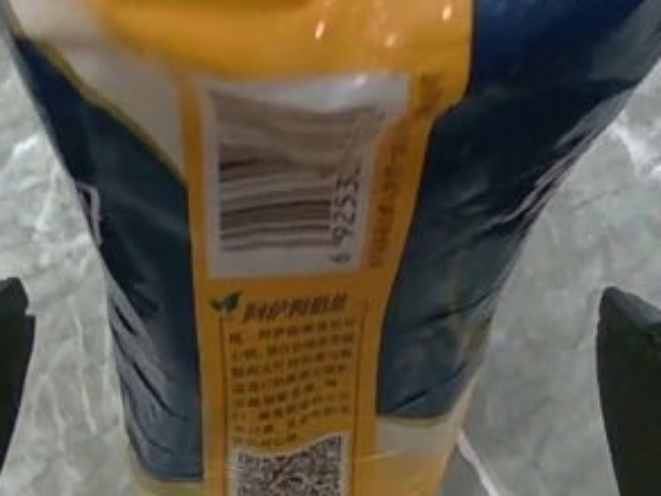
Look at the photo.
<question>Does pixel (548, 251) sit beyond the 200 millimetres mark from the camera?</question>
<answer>Yes.</answer>
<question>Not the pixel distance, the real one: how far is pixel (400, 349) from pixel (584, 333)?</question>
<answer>They're about 132 millimetres apart.</answer>
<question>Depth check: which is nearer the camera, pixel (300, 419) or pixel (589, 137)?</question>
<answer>Going with pixel (589, 137).</answer>
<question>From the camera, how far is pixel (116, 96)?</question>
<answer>It's about 82 millimetres away.</answer>
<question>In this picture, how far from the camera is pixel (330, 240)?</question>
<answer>Its depth is about 102 millimetres.</answer>
